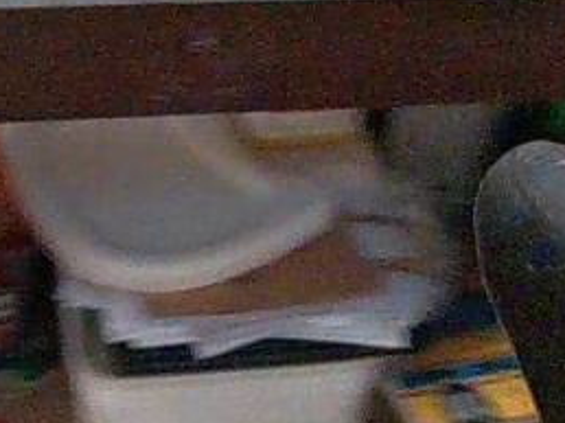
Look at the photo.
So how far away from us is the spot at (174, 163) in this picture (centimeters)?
That's 98.7 cm.

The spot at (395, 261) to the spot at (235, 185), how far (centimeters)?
Roughly 18.5 cm in a straight line.

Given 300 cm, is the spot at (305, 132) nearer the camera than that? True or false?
true

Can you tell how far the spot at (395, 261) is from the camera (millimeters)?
The spot at (395, 261) sits about 944 mm away.

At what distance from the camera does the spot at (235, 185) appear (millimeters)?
I'd estimate 965 mm.

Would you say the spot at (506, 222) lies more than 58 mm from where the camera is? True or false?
true

